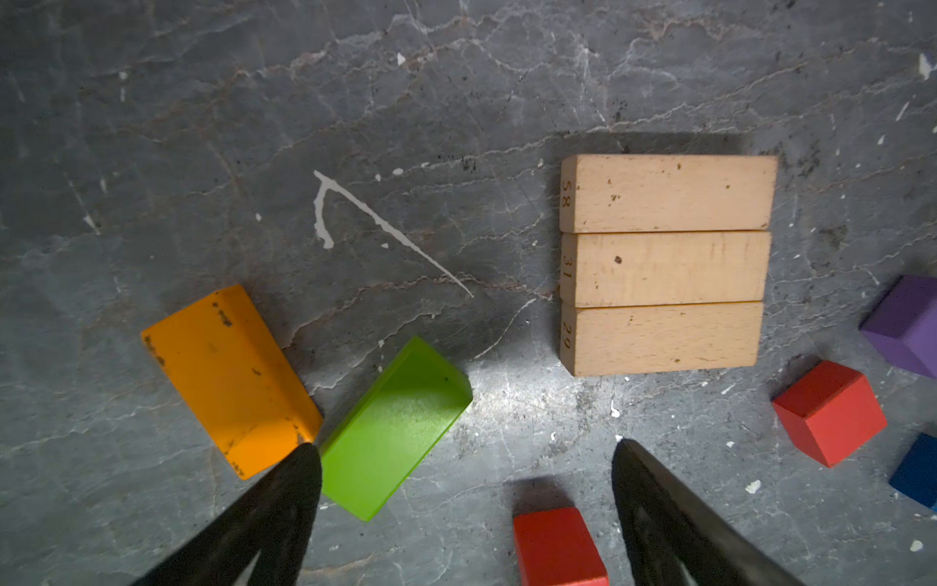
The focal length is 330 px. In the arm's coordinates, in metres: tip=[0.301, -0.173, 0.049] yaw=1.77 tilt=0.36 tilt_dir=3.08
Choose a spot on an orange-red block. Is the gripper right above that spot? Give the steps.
Orange-red block: at (827, 409)
Where the gripper would land: (458, 419)
Gap right in the image ≈ 0.153 m
Gap up in the image ≈ -0.005 m (as if seen from straight overhead; perspective puts the point's pixel above the landing spot)
Image right, in the arm's axes = (cos(yaw), sin(yaw)) = (cos(1.77), sin(1.77)) = (-0.198, 0.980)
Image up, in the arm's axes = (-sin(yaw), cos(yaw)) = (-0.980, -0.198)
Move = gap right × image right + gap up × image up = 0.153 × (-0.198, 0.980) + (-0.005) × (-0.980, -0.198) = (-0.025, 0.151) m
Target = tip + move = (0.301, -0.173) + (-0.025, 0.151) = (0.276, -0.022) m
Distance to move = √((-0.025)² + 0.151²) = 0.153 m
Lined up (within 0.02 m)? 0.153 ≥ 0.02, so no
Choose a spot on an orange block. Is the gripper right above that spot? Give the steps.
Orange block: at (213, 346)
Where the gripper would land: (458, 419)
Gap right in the image ≈ -0.080 m
Gap up in the image ≈ 0.028 m
Image right, in the arm's axes = (cos(yaw), sin(yaw)) = (cos(1.77), sin(1.77)) = (-0.198, 0.980)
Image up, in the arm's axes = (-sin(yaw), cos(yaw)) = (-0.980, -0.198)
Move = gap right × image right + gap up × image up = -0.080 × (-0.198, 0.980) + 0.028 × (-0.980, -0.198) = (-0.012, -0.084) m
Target = tip + move = (0.301, -0.173) + (-0.012, -0.084) = (0.289, -0.257) m
Distance to move = √((-0.012)² + (-0.084)²) = 0.085 m
Lined up (within 0.02 m)? 0.085 ≥ 0.02, so no
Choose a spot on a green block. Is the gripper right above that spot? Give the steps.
Green block: at (417, 397)
Where the gripper would land: (458, 419)
Gap right in the image ≈ -0.014 m
Gap up in the image ≈ 0.009 m
Image right, in the arm's axes = (cos(yaw), sin(yaw)) = (cos(1.77), sin(1.77)) = (-0.198, 0.980)
Image up, in the arm's axes = (-sin(yaw), cos(yaw)) = (-0.980, -0.198)
Move = gap right × image right + gap up × image up = -0.014 × (-0.198, 0.980) + 0.009 × (-0.980, -0.198) = (-0.006, -0.016) m
Target = tip + move = (0.301, -0.173) + (-0.006, -0.016) = (0.295, -0.189) m
Distance to move = √((-0.006)² + (-0.016)²) = 0.017 m
Lined up (within 0.02 m)? 0.017 < 0.02, so yes
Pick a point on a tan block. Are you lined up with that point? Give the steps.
Tan block: at (620, 192)
Where the gripper would land: (458, 419)
Gap right in the image ≈ 0.055 m
Gap up in the image ≈ 0.076 m
Image right, in the arm's axes = (cos(yaw), sin(yaw)) = (cos(1.77), sin(1.77)) = (-0.198, 0.980)
Image up, in the arm's axes = (-sin(yaw), cos(yaw)) = (-0.980, -0.198)
Move = gap right × image right + gap up × image up = 0.055 × (-0.198, 0.980) + 0.076 × (-0.980, -0.198) = (-0.085, 0.039) m
Target = tip + move = (0.301, -0.173) + (-0.085, 0.039) = (0.216, -0.134) m
Distance to move = √((-0.085)² + 0.039²) = 0.094 m
Lined up (within 0.02 m)? 0.094 ≥ 0.02, so no
